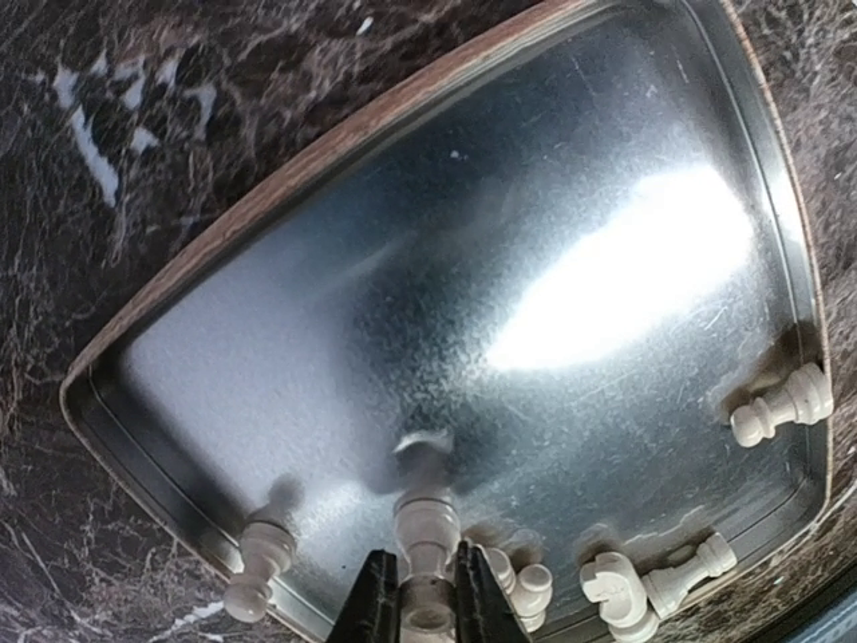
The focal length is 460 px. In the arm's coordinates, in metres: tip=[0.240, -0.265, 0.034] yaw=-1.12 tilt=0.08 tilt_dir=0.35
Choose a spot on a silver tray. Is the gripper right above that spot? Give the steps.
Silver tray: at (540, 264)
Where the gripper would land: (426, 509)
Error right in the image ≈ 0.024 m
Error up in the image ≈ 0.062 m
Image right, in the arm's axes = (cos(yaw), sin(yaw)) = (cos(-1.12), sin(-1.12)) = (0.436, -0.900)
Image up, in the arm's axes = (-sin(yaw), cos(yaw)) = (0.900, 0.436)
Move = error right * image right + error up * image up = 0.024 * (0.436, -0.900) + 0.062 * (0.900, 0.436) = (0.066, 0.005) m
Goal = tip + move = (0.240, -0.265) + (0.066, 0.005) = (0.306, -0.260) m
Length of the move = sqrt(0.066^2 + 0.005^2) = 0.066 m
Lined up (within 0.02 m)? 0.066 >= 0.02, so no
